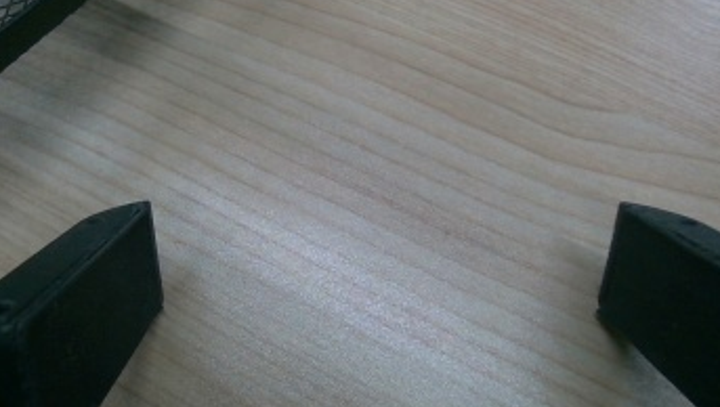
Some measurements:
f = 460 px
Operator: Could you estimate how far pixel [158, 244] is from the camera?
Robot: 4 in
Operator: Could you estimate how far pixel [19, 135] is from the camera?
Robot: 4 in
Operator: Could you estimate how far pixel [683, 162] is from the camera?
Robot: 5 in
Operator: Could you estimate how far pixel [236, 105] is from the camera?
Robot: 5 in
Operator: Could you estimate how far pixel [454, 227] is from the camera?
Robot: 4 in
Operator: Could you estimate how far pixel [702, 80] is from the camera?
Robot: 5 in
